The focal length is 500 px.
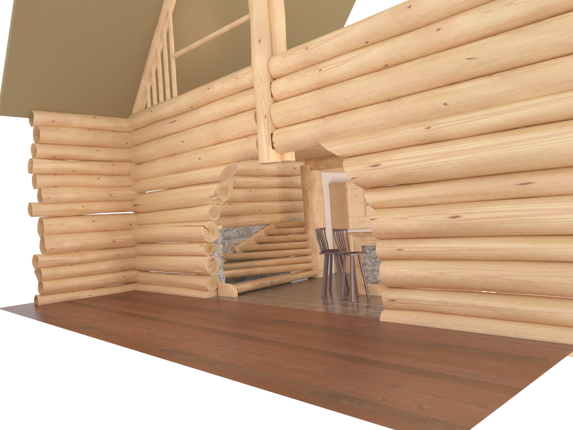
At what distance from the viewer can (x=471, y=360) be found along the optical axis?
5.09m

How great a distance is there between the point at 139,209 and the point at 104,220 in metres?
0.89

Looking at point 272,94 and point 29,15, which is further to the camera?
point 29,15

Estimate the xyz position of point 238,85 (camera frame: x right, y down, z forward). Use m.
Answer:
(-0.92, -2.49, 9.54)

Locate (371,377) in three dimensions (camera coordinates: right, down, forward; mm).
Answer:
(822, 1566, 4781)

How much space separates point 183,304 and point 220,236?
1.74 meters

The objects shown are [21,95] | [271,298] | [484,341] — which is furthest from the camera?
[21,95]

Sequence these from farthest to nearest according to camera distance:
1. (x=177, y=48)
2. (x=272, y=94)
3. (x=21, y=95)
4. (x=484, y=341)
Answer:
1. (x=177, y=48)
2. (x=21, y=95)
3. (x=272, y=94)
4. (x=484, y=341)

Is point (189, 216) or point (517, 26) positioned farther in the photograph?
point (189, 216)

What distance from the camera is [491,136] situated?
606 cm

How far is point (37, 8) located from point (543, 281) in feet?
33.7

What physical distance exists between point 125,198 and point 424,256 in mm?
8378

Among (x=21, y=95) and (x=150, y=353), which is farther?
(x=21, y=95)

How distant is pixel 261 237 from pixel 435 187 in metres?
6.99

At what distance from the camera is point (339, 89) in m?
7.69

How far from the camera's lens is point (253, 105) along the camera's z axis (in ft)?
30.6

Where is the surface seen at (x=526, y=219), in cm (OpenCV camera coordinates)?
(278, 6, 575)

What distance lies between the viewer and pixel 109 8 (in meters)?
10.8

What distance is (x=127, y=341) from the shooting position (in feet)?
23.0

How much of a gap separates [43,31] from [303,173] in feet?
21.7

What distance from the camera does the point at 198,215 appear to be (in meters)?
10.7

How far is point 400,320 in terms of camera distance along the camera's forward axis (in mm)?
6986

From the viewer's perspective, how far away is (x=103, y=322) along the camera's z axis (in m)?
8.52
